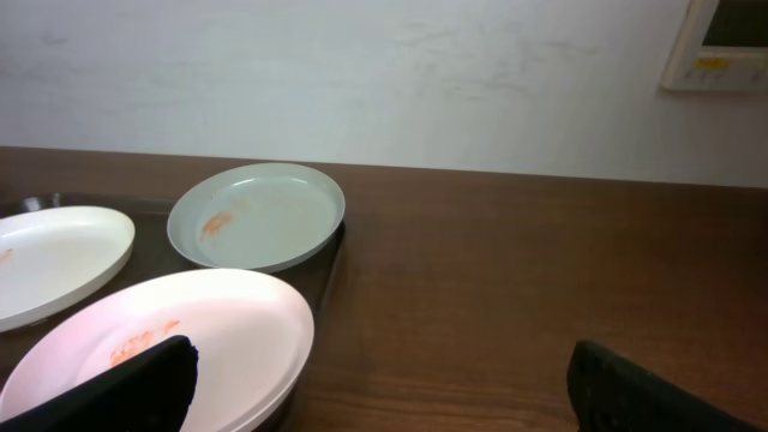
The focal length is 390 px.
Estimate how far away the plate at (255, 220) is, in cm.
42.6
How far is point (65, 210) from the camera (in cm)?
43.7
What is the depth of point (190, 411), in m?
0.255
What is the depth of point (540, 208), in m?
0.517
